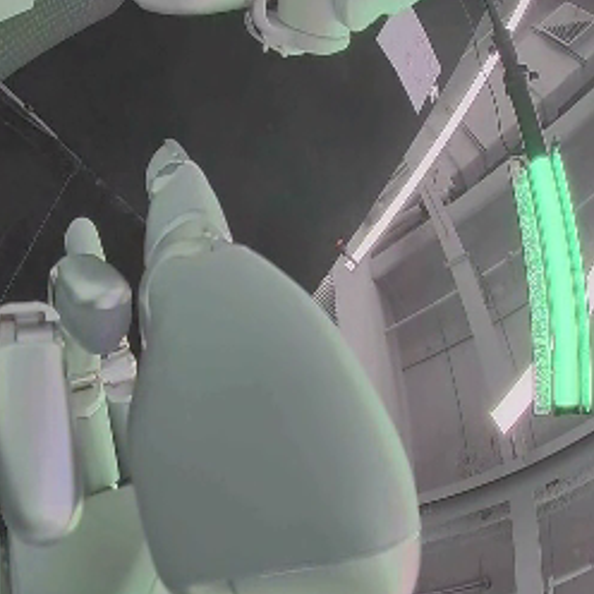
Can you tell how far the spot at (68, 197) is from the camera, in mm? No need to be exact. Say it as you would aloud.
seven hundred thirty-seven millimetres

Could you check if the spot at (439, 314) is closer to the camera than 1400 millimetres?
no

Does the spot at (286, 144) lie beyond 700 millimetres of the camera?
yes

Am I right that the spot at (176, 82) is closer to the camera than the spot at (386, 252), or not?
yes

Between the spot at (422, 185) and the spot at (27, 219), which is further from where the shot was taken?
the spot at (422, 185)

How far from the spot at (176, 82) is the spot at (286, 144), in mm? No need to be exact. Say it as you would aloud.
four hundred eighteen millimetres

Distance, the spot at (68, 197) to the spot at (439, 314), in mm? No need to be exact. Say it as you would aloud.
three thousand two hundred one millimetres

